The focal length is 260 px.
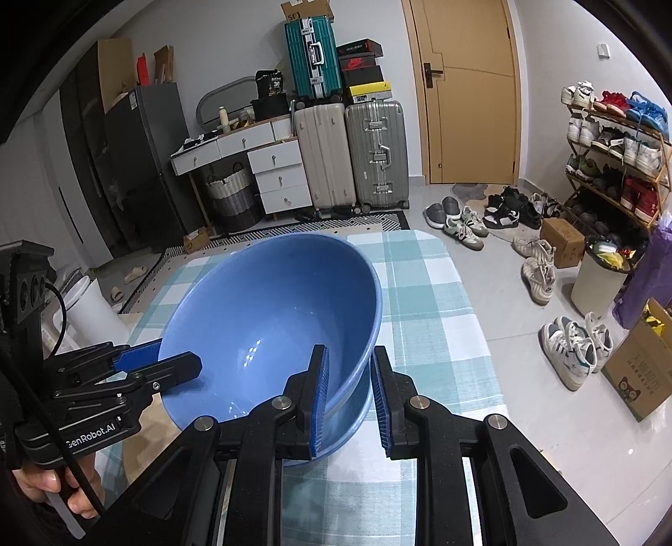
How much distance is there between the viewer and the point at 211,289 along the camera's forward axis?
0.210 m

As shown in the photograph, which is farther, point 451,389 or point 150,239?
point 150,239

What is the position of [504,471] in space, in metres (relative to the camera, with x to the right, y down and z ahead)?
(0.040, 0.047, 0.045)

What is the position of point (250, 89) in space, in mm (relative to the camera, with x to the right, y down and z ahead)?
(-828, -1675, 1555)

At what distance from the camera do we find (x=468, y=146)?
6.467 ft

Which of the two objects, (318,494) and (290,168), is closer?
(318,494)

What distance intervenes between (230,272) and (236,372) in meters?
0.091

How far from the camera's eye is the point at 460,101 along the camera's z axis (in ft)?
5.517

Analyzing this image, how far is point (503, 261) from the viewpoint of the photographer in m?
1.233

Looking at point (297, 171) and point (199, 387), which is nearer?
point (199, 387)

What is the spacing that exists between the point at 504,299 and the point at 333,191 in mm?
1348

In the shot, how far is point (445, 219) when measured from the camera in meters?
1.544

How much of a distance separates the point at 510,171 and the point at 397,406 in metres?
2.866

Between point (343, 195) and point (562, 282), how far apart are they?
5.097ft

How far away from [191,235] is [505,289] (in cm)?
235.1

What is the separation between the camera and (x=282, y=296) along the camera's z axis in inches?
8.87

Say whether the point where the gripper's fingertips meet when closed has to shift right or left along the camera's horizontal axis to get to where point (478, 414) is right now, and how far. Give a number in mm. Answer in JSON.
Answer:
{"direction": "right", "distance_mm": 160}

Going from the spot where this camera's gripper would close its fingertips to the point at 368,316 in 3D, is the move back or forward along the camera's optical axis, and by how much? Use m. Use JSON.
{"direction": "forward", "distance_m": 0.028}

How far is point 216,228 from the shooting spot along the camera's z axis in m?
2.066

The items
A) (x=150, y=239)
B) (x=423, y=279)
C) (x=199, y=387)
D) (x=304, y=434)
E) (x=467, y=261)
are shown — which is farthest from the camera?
(x=150, y=239)

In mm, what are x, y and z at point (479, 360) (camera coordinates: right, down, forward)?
(185, 102, 323)

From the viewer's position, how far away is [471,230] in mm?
1382

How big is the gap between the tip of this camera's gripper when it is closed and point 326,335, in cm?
7.2

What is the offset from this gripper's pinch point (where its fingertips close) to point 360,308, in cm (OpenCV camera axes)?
(0.6, -2.4, 4.3)

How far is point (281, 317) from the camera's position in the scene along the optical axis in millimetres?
225

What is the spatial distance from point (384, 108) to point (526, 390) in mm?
1706

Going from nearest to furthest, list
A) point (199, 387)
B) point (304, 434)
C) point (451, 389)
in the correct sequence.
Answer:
point (304, 434) → point (199, 387) → point (451, 389)
